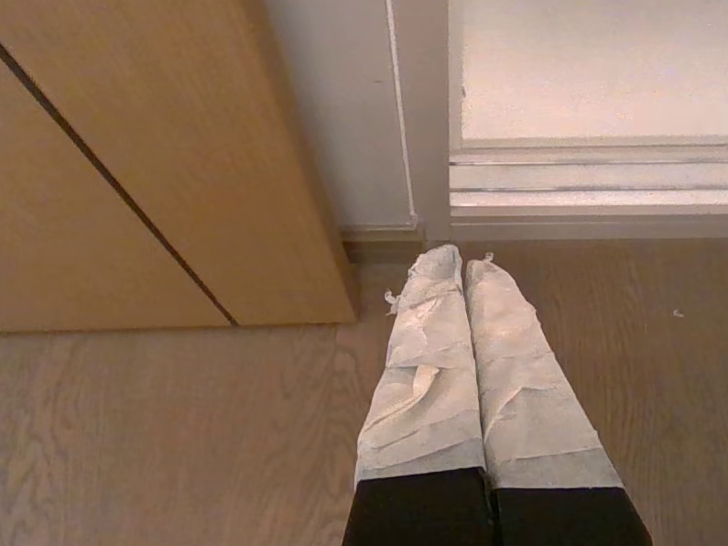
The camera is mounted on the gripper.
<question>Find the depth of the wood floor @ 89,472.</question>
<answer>About 753 millimeters.</answer>
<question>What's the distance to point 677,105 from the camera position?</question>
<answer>About 785 millimeters.</answer>
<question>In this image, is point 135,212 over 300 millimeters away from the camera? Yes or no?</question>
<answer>Yes.</answer>
